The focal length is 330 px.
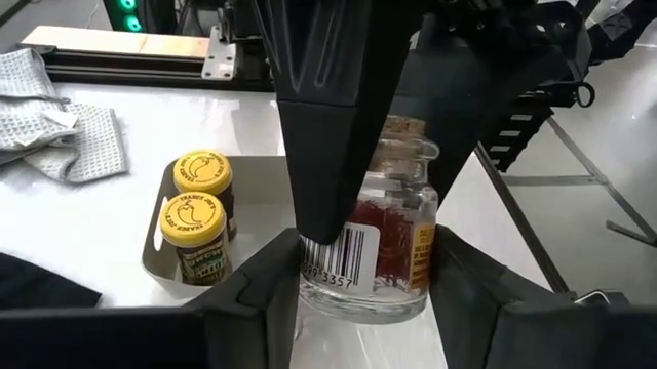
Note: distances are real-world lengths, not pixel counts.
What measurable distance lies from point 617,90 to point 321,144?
10.761 feet

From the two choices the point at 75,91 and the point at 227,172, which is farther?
the point at 75,91

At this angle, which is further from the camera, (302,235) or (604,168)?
(604,168)

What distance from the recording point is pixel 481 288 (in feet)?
0.220

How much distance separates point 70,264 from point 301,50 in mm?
381

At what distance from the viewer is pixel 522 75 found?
10.7cm

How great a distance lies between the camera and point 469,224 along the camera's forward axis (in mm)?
447

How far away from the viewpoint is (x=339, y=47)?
0.069m

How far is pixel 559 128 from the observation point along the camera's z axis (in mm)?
2059

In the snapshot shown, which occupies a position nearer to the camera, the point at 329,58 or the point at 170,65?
the point at 329,58

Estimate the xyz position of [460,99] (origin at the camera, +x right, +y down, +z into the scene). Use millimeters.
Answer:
(45, -30, 114)

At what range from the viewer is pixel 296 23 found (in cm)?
7.6

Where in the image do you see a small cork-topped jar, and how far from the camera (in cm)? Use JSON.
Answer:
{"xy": [373, 246], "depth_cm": 8.4}

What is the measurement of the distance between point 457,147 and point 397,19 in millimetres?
59

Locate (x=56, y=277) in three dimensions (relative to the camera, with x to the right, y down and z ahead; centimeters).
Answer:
(-26.0, 8.6, 31.2)

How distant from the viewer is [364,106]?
2.76 inches

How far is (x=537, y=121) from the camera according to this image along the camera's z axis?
726 mm

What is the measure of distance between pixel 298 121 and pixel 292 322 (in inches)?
2.12

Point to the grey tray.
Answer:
(159,221)
